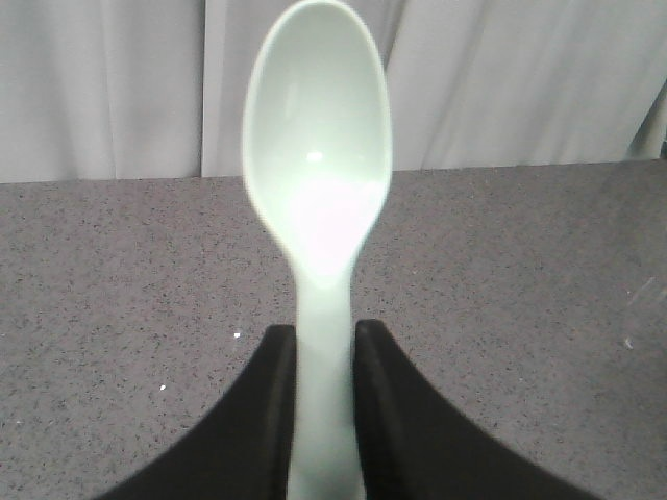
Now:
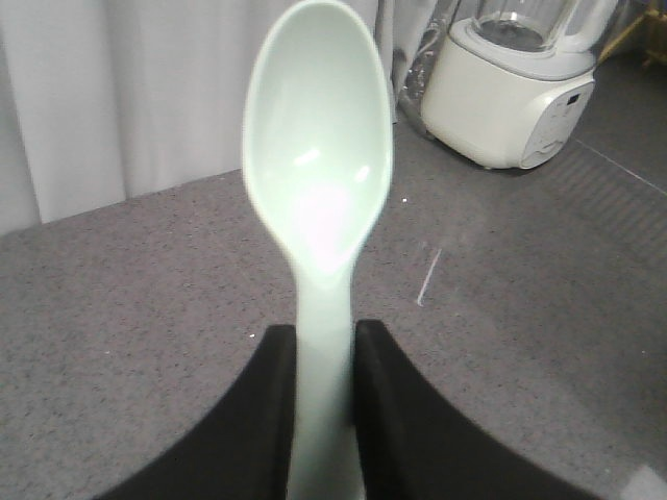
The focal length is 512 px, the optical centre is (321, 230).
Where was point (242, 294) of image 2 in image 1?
[517, 263]
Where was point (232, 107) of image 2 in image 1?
[528, 112]
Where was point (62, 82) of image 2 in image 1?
[428, 64]
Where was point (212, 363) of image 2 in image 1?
[494, 305]
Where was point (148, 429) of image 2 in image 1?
[448, 334]
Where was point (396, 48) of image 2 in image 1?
out of view
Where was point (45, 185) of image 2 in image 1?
hidden
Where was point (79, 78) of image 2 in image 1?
[441, 64]
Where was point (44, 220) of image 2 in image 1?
hidden
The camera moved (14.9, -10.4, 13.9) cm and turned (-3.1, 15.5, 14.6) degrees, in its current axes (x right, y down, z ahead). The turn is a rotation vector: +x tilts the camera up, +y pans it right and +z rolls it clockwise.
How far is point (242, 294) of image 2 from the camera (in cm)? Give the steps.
Same point in image 1: (517, 263)
Lens distortion: small
Corrected for the turn = (517, 263) rotated by (3.1, -15.5, -14.6) degrees = (370, 204)
Shift in x = 370 − 242 = 128 px
Pixels from centre = 370 − 321 = 49 px
Depth = (focal length × move right − pixels from centre × move ahead) ÷ shift = (512 × 14.9 − 49 × 13.9) ÷ 128 = (7628.8 − 681.1) ÷ 128 = 6947.7 ÷ 128 = 54.3 cm
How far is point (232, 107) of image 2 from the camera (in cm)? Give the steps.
Same point in image 1: (528, 112)
Lens distortion: small
Corrected for the turn = (528, 112) rotated by (3.1, -15.5, -14.6) degrees = (345, 61)
Shift in x = 345 − 232 = 113 px
Pixels from centre = 345 − 321 = 24 px
Depth = (focal length × move right − pixels from centre × move ahead) ÷ shift = (512 × 14.9 − 24 × 13.9) ÷ 113 = (7628.8 − 333.6) ÷ 113 = 7295.2 ÷ 113 = 64.6 cm
